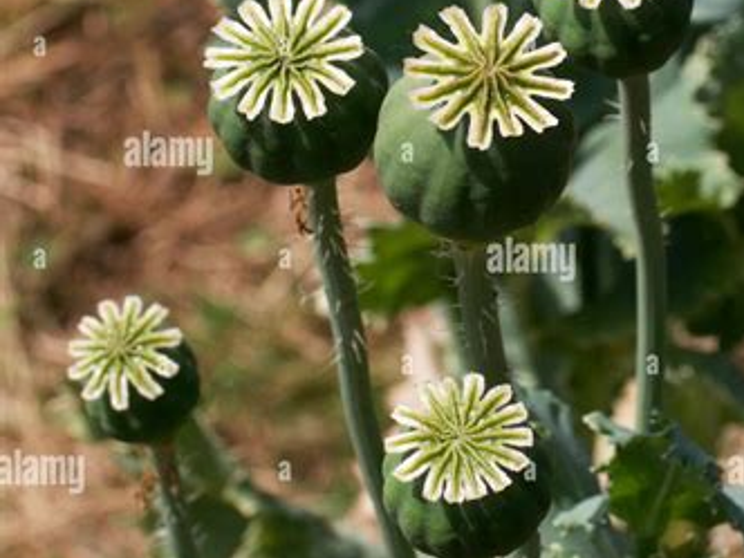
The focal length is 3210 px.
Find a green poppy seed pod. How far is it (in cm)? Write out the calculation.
Position in the image: (476, 131)
Opposite edges: (453, 238), (503, 5)
Span in the image = √((503 - 453)² + (238 - 5)²) = 238 px
Real span ≈ 5.0 cm
Depth = focal length × real span / span in the image = 3210 × 5.0 / 238 = 67.4 cm
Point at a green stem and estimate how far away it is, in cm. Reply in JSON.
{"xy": [364, 408], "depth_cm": 74.5}
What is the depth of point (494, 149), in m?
0.671
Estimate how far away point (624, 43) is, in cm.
70.5
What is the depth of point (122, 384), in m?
0.759
